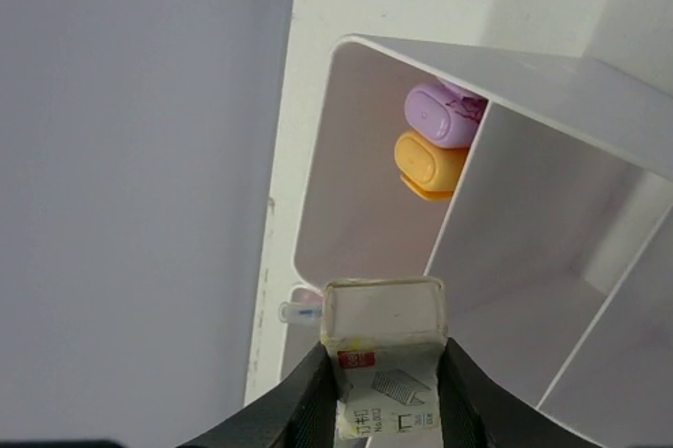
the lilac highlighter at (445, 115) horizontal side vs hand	right
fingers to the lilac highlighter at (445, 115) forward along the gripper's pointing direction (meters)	0.052
